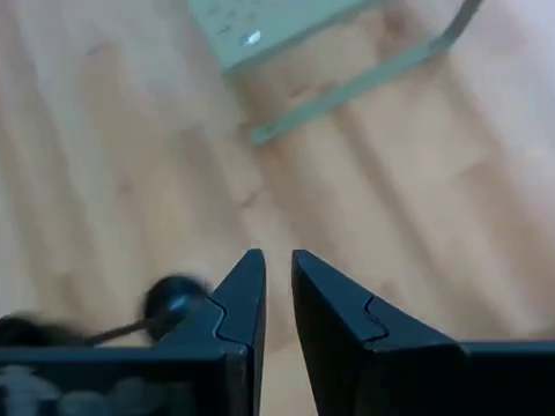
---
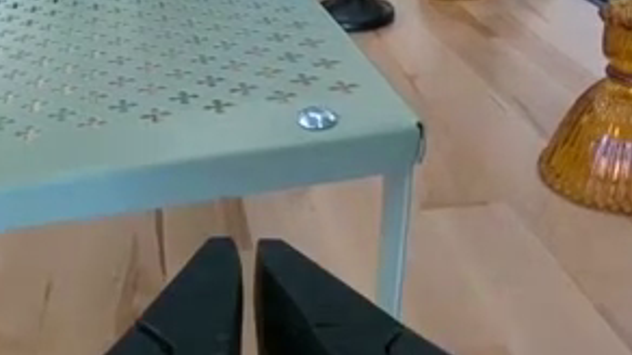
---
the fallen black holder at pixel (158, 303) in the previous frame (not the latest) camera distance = 0.313 metres.
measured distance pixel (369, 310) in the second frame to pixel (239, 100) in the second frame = 0.105 metres.
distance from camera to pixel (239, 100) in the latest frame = 0.179 metres.
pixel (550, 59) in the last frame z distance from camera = 0.520 metres.
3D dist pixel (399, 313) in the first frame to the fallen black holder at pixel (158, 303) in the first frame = 0.279 metres.
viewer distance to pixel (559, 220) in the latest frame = 0.370 metres.
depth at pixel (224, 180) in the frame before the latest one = 0.342 metres.
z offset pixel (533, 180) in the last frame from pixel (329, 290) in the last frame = 0.312 metres.
